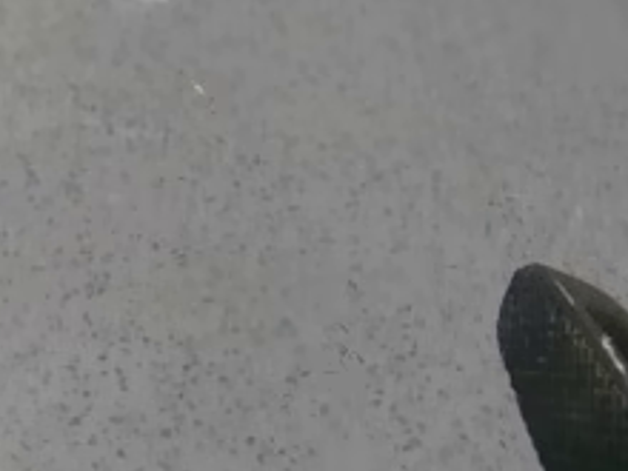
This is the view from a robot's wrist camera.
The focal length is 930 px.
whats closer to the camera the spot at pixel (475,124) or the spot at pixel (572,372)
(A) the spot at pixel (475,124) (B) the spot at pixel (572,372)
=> (B)
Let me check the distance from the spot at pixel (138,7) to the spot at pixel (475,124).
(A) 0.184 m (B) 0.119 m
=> (A)
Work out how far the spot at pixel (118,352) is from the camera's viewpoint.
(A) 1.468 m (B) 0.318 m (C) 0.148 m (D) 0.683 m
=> (B)
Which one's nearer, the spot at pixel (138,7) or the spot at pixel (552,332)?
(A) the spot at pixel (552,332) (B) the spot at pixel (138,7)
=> (A)
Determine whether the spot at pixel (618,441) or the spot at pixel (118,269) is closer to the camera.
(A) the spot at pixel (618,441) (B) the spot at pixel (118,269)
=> (A)
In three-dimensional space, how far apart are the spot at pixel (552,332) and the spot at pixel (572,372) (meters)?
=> 0.007 m
